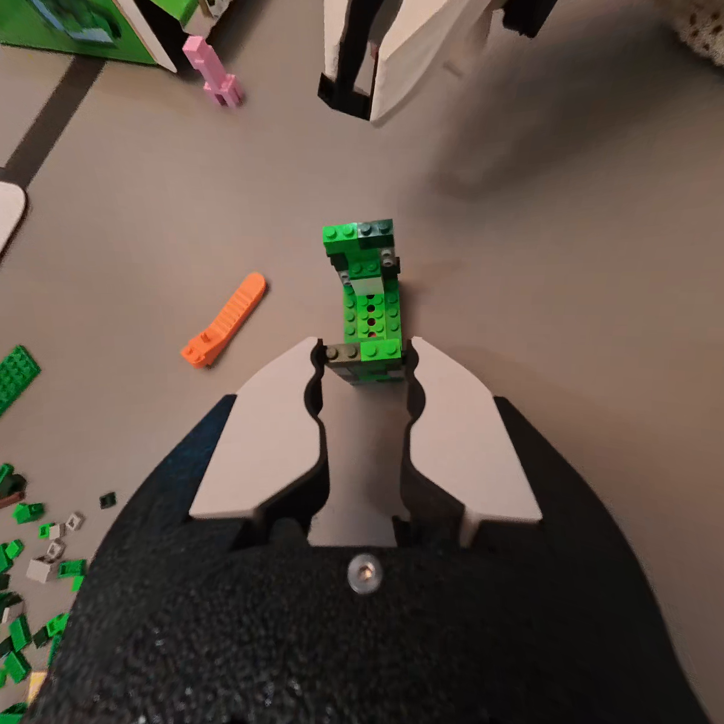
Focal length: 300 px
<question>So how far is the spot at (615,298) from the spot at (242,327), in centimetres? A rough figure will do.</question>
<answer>Roughly 22 centimetres.</answer>
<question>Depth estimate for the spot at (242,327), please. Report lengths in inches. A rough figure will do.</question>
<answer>Close to 8 inches.</answer>
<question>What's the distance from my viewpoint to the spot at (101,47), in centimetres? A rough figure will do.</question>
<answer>Approximately 29 centimetres.</answer>
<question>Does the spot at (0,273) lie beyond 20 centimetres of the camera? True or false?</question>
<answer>true</answer>
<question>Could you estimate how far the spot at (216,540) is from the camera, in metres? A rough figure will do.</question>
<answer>The depth is 0.06 metres.</answer>
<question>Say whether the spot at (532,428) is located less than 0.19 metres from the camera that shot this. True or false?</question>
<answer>true</answer>
